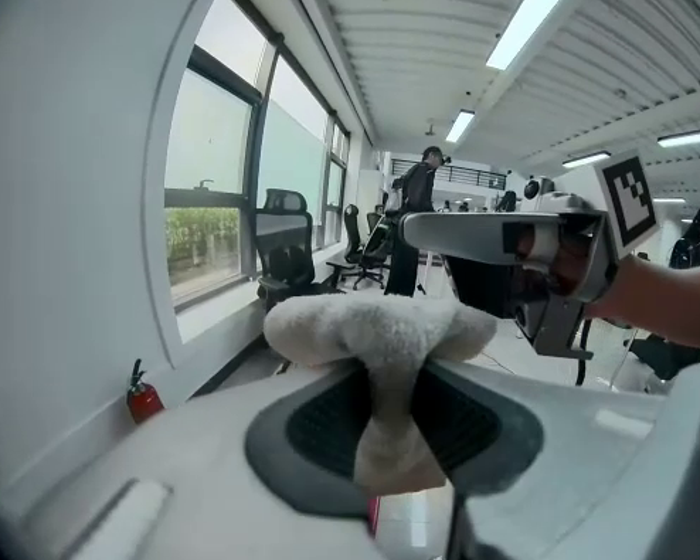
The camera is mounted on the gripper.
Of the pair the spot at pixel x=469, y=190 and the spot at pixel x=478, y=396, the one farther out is the spot at pixel x=469, y=190.
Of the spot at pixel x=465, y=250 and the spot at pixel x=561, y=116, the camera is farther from the spot at pixel x=561, y=116.
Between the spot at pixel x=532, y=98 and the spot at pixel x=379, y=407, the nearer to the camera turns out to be the spot at pixel x=379, y=407.
